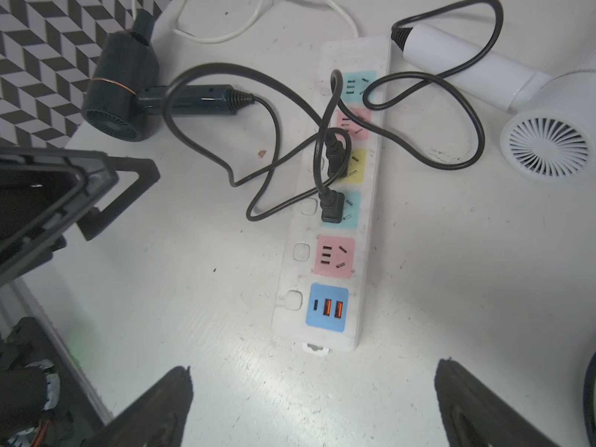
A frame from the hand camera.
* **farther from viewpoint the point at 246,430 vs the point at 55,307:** the point at 55,307
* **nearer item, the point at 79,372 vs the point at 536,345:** the point at 536,345
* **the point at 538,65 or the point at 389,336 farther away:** the point at 538,65
